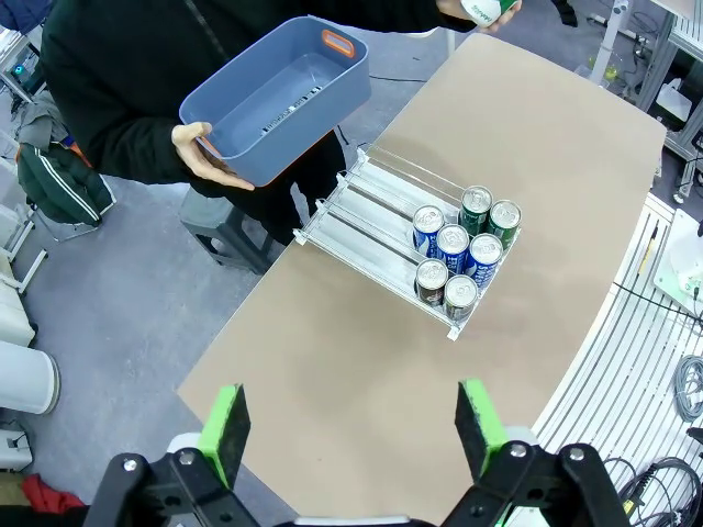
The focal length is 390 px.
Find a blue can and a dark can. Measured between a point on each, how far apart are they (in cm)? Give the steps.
Blue can: at (453, 236), depth ≈ 60.8 cm
Dark can: at (433, 275), depth ≈ 61.1 cm
Gap in the image plane ≈ 6.8 cm
Depth gap = 61.1 - 60.8 = 0.3 cm
Distance = √(gap in the image plane² + depth gap²) = √(6.8² + 0.3²) = 6.8 cm
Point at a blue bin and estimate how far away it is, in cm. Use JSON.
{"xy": [291, 87], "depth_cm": 65.8}
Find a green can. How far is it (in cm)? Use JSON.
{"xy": [477, 200], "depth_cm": 62.0}
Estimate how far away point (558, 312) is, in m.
0.666
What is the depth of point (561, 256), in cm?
69.8
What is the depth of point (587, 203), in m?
0.722
